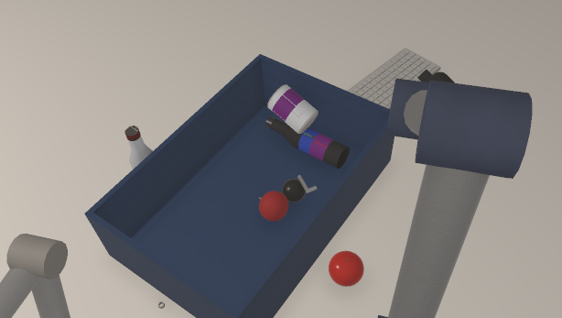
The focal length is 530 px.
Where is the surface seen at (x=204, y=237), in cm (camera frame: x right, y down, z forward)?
(-17.8, 18.3, 122.1)

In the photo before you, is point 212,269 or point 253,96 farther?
point 253,96

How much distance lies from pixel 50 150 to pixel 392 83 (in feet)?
3.154

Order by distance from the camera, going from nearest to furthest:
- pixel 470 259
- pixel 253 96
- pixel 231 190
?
pixel 470 259 < pixel 231 190 < pixel 253 96

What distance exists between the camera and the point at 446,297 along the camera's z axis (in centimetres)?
110.2

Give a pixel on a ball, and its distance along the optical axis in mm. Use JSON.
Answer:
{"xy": [293, 191], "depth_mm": 1233}

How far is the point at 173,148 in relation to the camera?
3.989 feet

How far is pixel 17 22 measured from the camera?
181.9 centimetres

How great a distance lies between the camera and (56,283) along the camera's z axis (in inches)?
33.35

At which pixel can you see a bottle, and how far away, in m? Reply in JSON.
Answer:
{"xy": [312, 143], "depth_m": 1.321}

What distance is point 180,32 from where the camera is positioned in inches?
68.35

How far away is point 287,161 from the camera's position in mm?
1356

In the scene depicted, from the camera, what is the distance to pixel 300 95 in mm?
1371

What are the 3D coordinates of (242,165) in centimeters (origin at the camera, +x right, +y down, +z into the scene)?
(-10.0, 1.6, 135.6)

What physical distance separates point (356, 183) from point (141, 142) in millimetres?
484

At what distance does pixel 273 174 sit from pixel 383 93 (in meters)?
0.407

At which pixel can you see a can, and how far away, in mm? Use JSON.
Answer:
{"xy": [292, 109], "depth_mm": 1281}

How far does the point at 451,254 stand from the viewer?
2.115ft

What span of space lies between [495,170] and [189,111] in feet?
3.602

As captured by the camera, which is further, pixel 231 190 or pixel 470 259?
pixel 231 190
